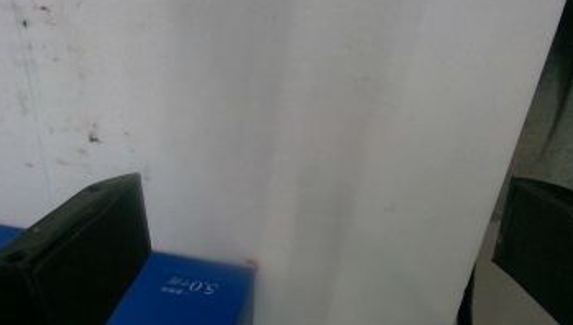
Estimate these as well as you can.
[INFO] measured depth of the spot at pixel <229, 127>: 21.6 centimeters.
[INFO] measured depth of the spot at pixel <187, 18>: 19.9 centimeters.
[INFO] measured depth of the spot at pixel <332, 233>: 23.1 centimeters.
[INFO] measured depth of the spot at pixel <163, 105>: 21.7 centimeters.
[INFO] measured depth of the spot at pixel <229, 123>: 21.5 centimeters.
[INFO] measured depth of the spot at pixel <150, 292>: 21.4 centimeters.
